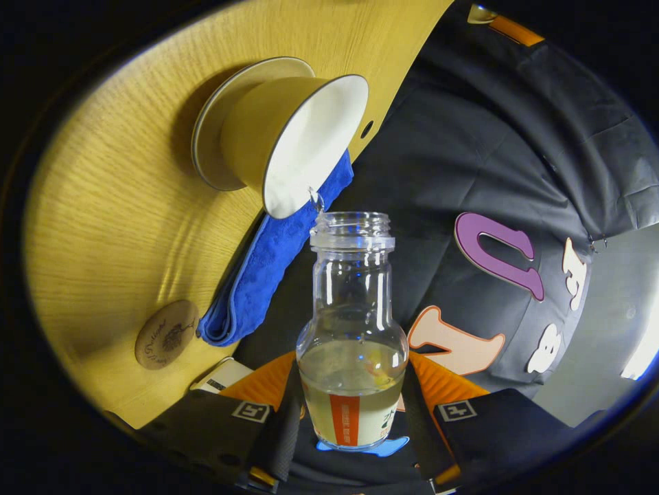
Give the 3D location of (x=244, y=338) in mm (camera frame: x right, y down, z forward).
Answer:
(-232, 266, 499)

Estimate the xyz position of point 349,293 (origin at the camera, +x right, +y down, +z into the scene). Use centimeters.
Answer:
(0.9, 2.3, 9.5)

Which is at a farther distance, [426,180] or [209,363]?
[426,180]

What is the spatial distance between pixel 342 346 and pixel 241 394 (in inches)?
2.28

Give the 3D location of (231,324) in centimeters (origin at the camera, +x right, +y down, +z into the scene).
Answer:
(-13.2, 11.3, 25.2)

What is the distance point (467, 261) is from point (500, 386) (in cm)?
53.4

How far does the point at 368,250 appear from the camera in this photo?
0.091 metres

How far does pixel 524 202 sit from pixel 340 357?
908mm

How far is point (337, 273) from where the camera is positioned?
9.5 cm

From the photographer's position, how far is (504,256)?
18.50 inches

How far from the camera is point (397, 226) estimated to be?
54.8cm

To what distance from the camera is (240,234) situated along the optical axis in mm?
252

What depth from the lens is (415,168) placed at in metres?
0.596

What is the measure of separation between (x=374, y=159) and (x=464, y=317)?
0.583 meters

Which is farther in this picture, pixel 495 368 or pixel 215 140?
pixel 495 368

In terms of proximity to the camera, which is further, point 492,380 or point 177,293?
point 492,380

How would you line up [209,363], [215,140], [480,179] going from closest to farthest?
[215,140]
[209,363]
[480,179]

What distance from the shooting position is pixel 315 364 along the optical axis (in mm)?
92

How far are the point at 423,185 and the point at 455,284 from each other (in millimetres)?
335

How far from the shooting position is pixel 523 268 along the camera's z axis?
45.6 cm

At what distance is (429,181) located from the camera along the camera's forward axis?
0.583 metres

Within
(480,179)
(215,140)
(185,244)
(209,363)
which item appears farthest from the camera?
(480,179)

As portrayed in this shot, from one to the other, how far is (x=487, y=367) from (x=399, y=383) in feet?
2.088
